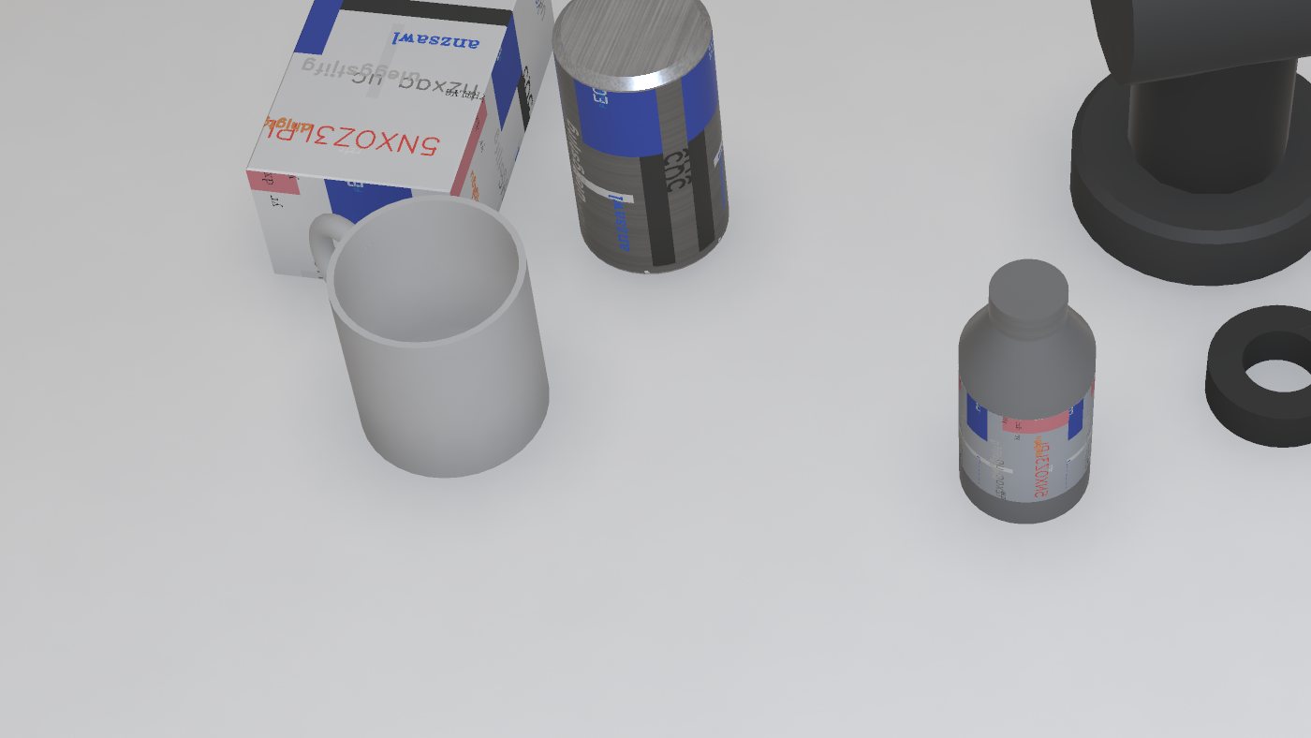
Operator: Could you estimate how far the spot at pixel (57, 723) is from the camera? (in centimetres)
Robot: 118 cm
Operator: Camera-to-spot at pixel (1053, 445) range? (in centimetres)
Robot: 116 cm
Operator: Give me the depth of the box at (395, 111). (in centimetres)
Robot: 128 cm
